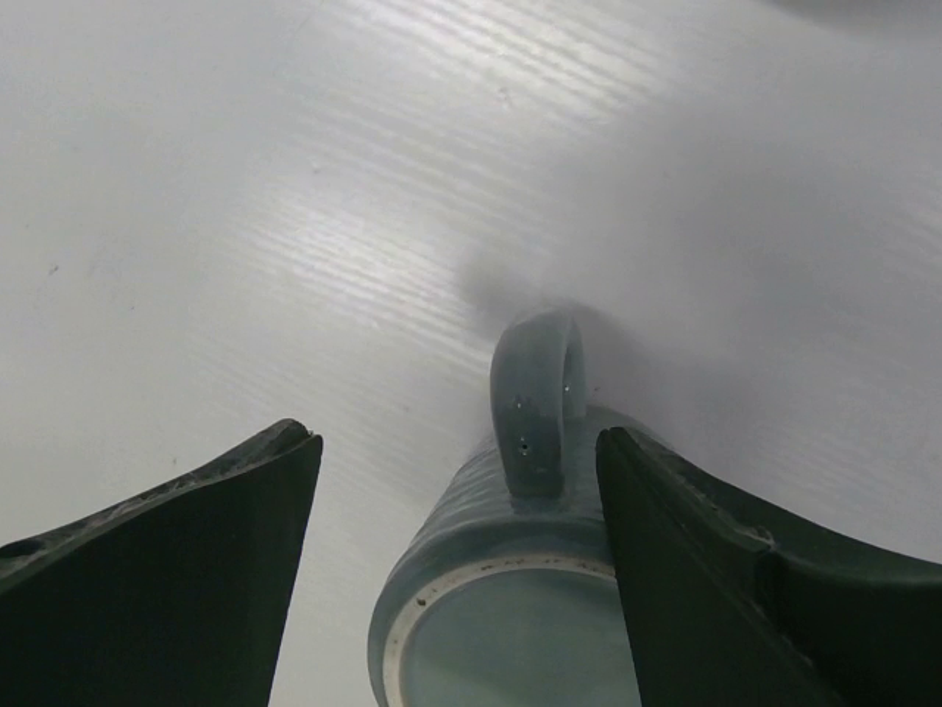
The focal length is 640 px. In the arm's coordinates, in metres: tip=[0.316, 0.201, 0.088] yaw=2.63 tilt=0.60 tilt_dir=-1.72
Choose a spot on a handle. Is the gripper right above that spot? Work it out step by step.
Handle: at (537, 396)
Going straight down, the gripper lands at: (507, 341)
Offset right in the picture ~ 0.018 m
Offset up in the picture ~ 0.005 m (as if seen from straight overhead; perspective puts the point's pixel below the landing spot)
Picture right, in the arm's axes = (cos(yaw), sin(yaw)) = (cos(2.63), sin(2.63)) = (-0.872, 0.490)
Picture up, in the arm's axes = (-sin(yaw), cos(yaw)) = (-0.490, -0.872)
Move = offset right * picture right + offset up * picture up = 0.018 * (-0.872, 0.490) + 0.005 * (-0.490, -0.872) = (-0.018, 0.004) m
Goal = tip + move = (0.316, 0.201) + (-0.018, 0.004) = (0.298, 0.205) m
Length of the move = sqrt((-0.018)**2 + 0.004**2) = 0.018 m
Lined up (within 0.02 m)? 0.018 < 0.02, so yes
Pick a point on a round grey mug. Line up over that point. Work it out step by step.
Round grey mug: at (499, 632)
Going straight down, the gripper lands at: (507, 341)
Offset right in the picture ~ 0.012 m
Offset up in the picture ~ -0.053 m
Picture right, in the arm's axes = (cos(yaw), sin(yaw)) = (cos(2.63), sin(2.63)) = (-0.872, 0.490)
Picture up, in the arm's axes = (-sin(yaw), cos(yaw)) = (-0.490, -0.872)
Move = offset right * picture right + offset up * picture up = 0.012 * (-0.872, 0.490) + (-0.053) * (-0.490, -0.872) = (0.016, 0.052) m
Goal = tip + move = (0.316, 0.201) + (0.016, 0.052) = (0.332, 0.253) m
Length of the move = sqrt(0.016**2 + 0.052**2) = 0.054 m
Lined up already (within 0.02 m)? 0.054 >= 0.02, so no
